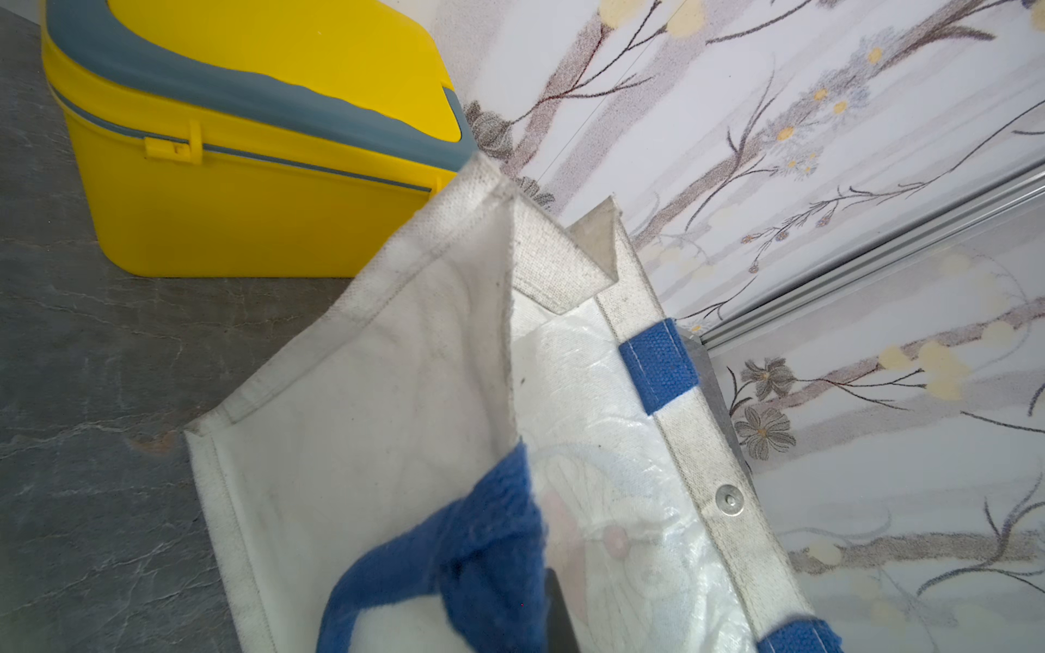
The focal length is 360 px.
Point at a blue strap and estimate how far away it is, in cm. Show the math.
Location: (655, 355)
Opposite edges: (643, 331), (674, 398)
Span in the image = sqrt((674 - 643)**2 + (398 - 331)**2) = 74 px
Actual span ~ 4.1 cm
Depth = focal length * actual span / span in the image = 360 * 4.1 / 74 = 19.9 cm
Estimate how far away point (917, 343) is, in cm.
59.1
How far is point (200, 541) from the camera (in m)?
0.20
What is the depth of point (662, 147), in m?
0.48
